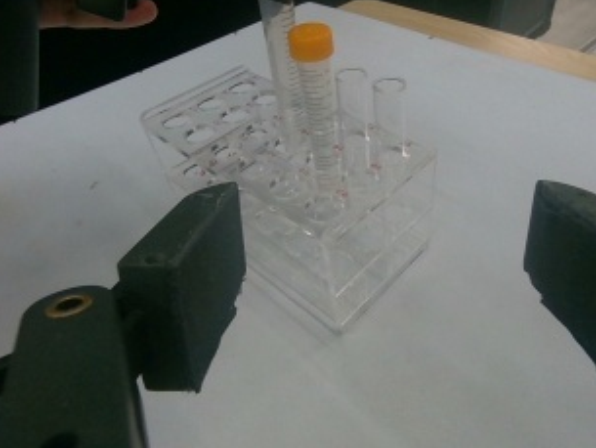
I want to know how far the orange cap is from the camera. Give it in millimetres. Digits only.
195
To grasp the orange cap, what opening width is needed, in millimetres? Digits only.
19
